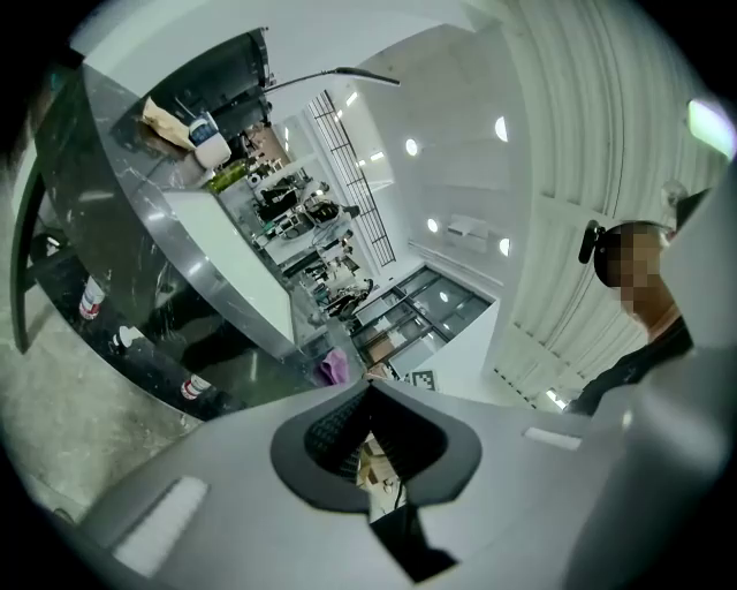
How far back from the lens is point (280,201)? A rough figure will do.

3.3 meters.

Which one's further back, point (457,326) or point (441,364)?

Point (457,326), I'd say.

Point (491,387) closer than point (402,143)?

yep

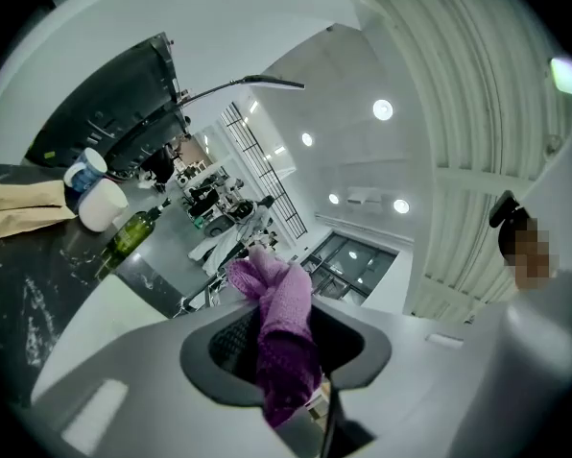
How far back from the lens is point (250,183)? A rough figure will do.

5.5 meters.

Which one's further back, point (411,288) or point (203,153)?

Point (203,153), I'd say.

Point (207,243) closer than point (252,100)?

yep

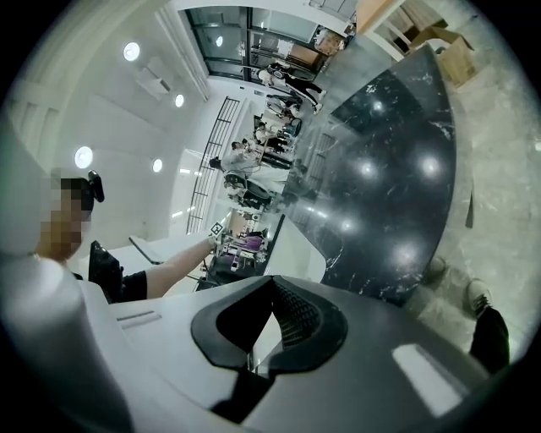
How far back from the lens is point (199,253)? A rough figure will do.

0.5 meters.

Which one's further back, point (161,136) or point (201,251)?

Point (161,136), I'd say.

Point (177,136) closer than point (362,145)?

nope

